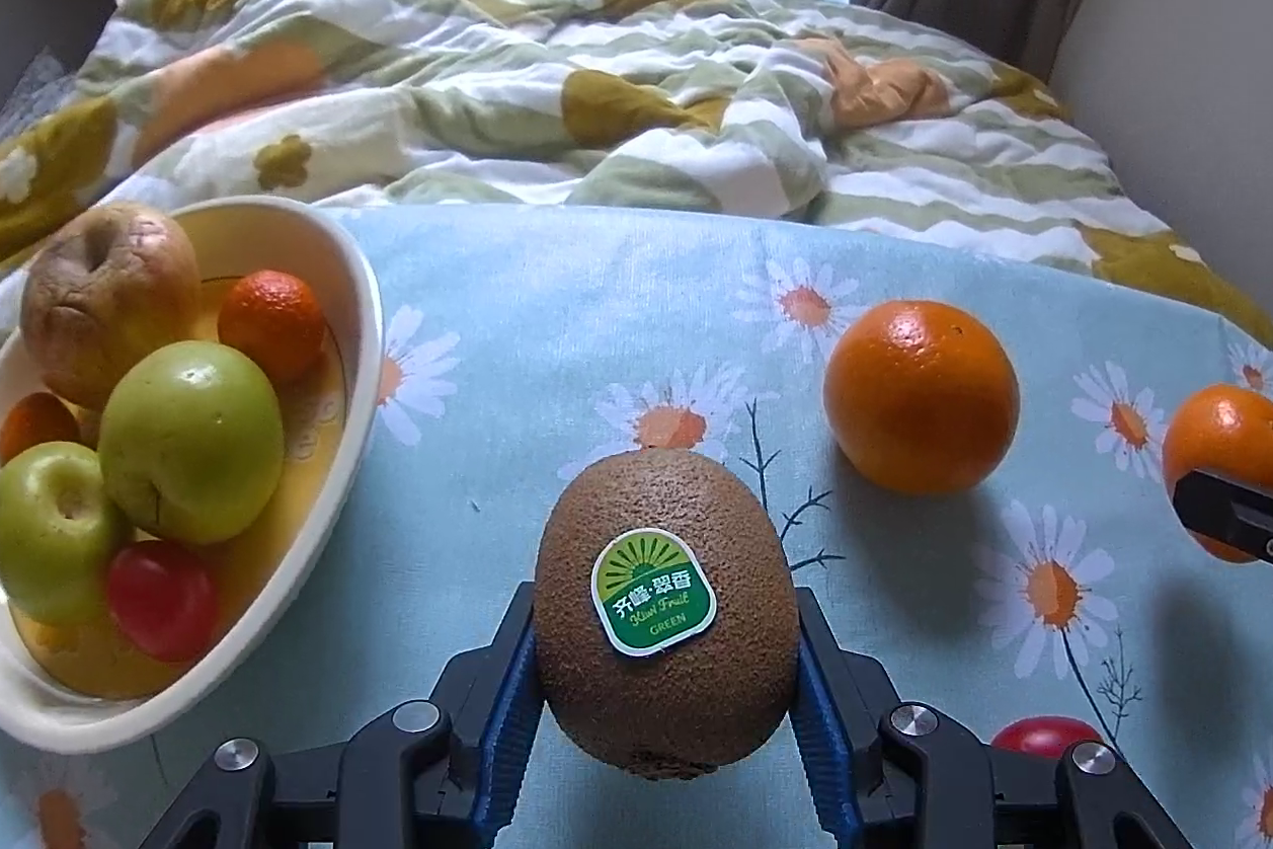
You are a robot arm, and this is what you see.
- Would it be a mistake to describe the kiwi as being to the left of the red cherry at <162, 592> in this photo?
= yes
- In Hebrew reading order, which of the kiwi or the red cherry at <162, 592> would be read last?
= the red cherry
